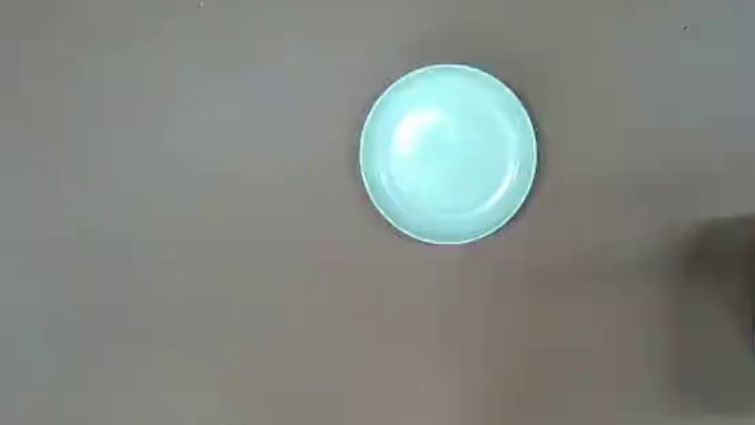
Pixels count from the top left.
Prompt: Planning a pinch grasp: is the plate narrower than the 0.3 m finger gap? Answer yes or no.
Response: yes

